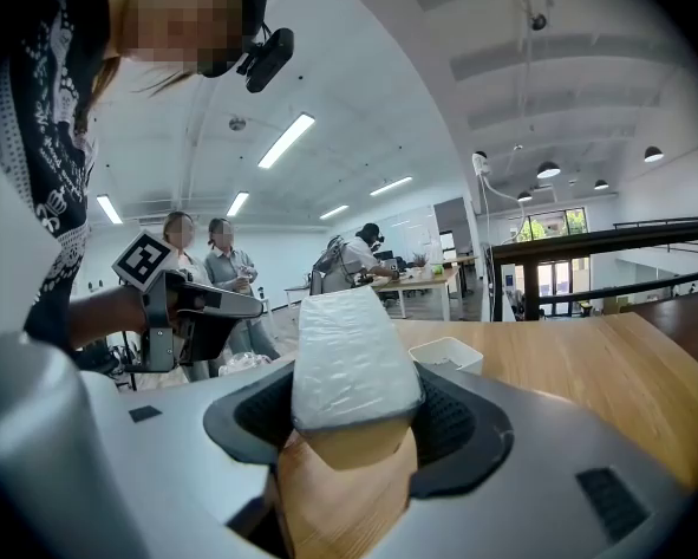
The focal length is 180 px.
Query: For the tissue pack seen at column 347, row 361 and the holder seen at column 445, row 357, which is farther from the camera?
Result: I think the holder.
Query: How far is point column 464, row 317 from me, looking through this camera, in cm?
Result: Point column 464, row 317 sits about 218.8 cm away.
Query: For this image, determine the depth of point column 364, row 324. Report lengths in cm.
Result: The camera is 10.4 cm from point column 364, row 324.
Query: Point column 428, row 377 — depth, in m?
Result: Roughly 0.082 m.
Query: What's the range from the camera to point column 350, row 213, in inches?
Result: Depth: 238.8 in.
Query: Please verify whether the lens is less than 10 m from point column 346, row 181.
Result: yep
